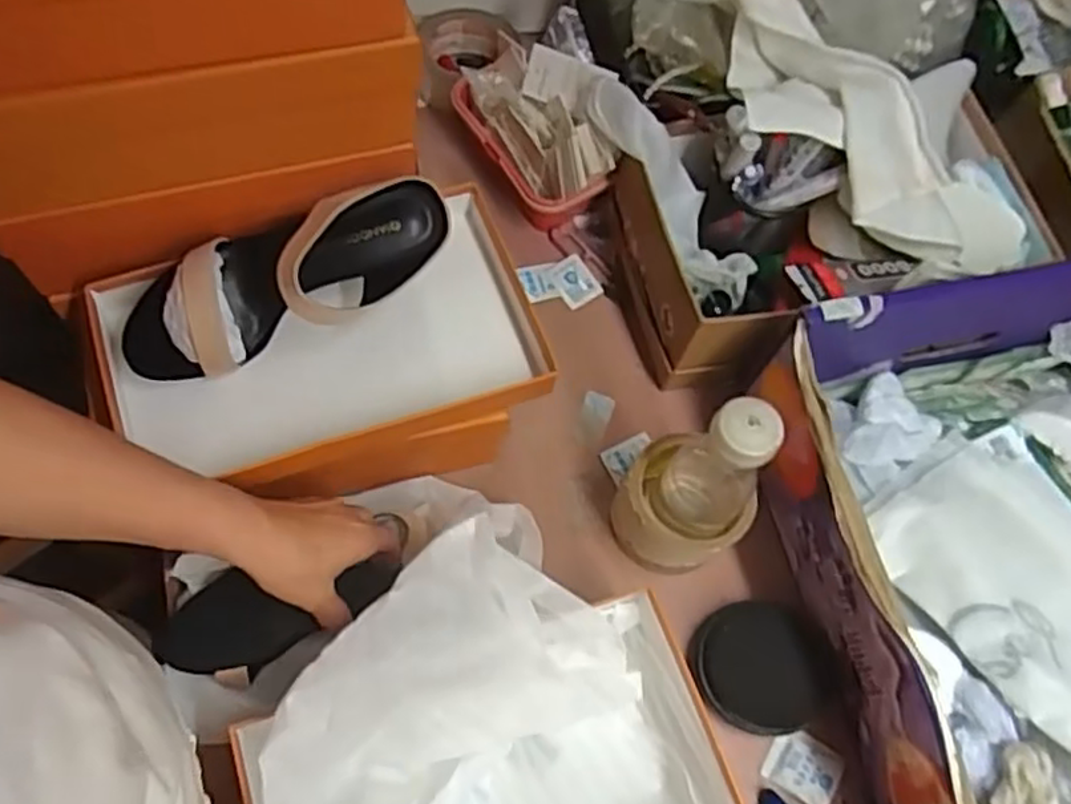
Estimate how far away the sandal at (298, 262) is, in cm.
57.5
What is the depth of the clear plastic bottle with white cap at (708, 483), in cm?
58.0
